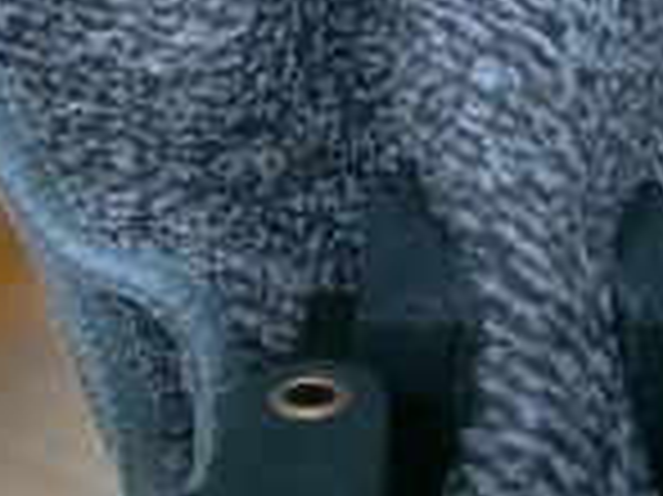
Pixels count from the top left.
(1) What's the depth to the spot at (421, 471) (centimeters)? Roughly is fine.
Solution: 8 centimeters
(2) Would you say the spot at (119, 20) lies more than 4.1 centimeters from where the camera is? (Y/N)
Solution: Y
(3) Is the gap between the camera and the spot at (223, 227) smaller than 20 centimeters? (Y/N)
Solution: Y
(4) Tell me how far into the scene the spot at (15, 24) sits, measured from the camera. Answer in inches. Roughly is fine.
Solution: 4 inches
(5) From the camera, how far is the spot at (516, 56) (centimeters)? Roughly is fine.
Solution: 9 centimeters
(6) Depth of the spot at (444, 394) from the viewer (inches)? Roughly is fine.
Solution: 3 inches
